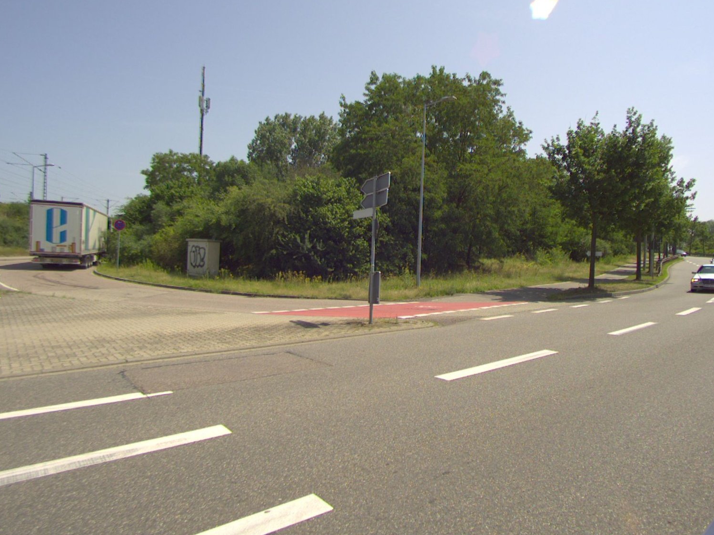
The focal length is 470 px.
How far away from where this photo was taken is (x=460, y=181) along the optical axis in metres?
29.8

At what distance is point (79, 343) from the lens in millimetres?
8141

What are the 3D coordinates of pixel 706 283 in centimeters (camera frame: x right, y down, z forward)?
(1771, 77, 2343)

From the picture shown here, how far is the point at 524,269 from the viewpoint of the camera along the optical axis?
3428 centimetres

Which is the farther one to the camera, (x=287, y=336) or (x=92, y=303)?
(x=92, y=303)

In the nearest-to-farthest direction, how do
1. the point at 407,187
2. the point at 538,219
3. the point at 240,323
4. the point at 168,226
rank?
the point at 240,323 → the point at 407,187 → the point at 168,226 → the point at 538,219

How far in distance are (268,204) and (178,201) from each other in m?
14.6

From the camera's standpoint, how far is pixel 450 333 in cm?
1005

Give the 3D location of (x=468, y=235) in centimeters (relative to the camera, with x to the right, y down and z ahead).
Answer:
(740, -205, 3104)

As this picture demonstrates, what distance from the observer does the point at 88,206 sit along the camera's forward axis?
31.1 metres

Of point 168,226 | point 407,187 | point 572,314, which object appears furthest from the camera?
point 168,226

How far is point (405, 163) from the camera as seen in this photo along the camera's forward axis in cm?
2672

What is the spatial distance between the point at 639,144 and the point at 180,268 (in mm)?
25319

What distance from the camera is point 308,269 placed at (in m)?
24.4

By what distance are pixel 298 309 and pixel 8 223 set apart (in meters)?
46.1

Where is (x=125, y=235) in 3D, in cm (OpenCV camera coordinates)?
(-1567, -211, 3259)

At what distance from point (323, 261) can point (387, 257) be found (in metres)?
4.42

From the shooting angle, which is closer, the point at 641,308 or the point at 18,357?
the point at 18,357

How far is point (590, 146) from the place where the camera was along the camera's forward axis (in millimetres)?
21689

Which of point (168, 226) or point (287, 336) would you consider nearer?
point (287, 336)

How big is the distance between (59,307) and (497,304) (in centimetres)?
1372

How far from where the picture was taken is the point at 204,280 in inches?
843

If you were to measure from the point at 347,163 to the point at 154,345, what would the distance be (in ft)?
95.2
